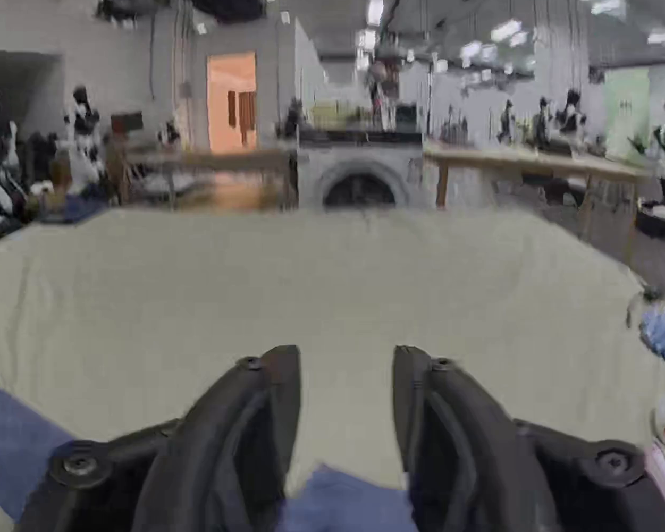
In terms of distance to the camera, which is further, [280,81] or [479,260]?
[280,81]

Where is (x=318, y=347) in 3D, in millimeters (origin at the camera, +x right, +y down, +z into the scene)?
(-20, 113, 408)

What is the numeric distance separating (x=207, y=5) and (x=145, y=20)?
64.87 inches

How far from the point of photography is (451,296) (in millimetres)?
504

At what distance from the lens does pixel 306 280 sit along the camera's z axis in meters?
0.573

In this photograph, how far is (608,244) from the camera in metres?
2.028

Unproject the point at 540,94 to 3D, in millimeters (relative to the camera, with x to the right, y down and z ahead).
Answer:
(4384, -3422, 4599)

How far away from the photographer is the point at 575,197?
121.58 inches

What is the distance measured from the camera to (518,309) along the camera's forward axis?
1.491ft

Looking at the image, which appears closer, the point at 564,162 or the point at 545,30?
the point at 564,162

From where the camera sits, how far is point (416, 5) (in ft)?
19.613

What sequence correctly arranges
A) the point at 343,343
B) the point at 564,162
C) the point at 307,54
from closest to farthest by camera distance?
the point at 343,343
the point at 564,162
the point at 307,54

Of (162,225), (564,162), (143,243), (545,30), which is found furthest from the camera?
(545,30)

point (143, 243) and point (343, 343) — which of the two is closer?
point (343, 343)

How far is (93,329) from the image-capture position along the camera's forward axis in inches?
15.58

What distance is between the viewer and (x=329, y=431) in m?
0.290

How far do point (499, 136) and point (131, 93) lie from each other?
25.357 feet

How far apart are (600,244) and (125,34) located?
7.960 metres

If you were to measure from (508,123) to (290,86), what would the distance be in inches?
185.07

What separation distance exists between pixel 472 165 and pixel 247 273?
1167 mm

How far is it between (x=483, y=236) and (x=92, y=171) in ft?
13.295

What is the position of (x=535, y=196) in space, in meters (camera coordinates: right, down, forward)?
(2.935, -0.911, 3.633)

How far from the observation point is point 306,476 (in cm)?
24.3
